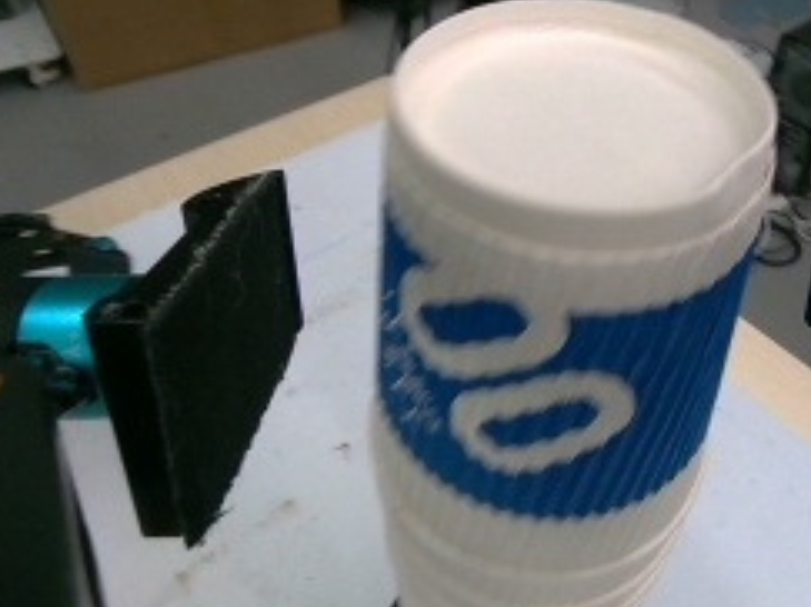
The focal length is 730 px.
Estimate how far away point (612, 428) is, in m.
0.117
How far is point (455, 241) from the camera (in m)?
0.103
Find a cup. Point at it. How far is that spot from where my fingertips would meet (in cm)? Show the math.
Where the fingertips would meet: at (554, 294), depth: about 11.2 cm
Cup: at (582, 125), depth: about 10.9 cm
Ahead = object depth - fingertip depth = 10.9 - 11.2 = -0.3 cm
Right of the fingertips: about 0.4 cm
Down from the fingertips: about -2.6 cm
Total distance = sqrt(ahead^2 + right^2 + down^2) = sqrt((-0.3)^2 + 0.4^2 + (-2.6)^2) = 2.6 cm
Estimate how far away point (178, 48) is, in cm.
197.4
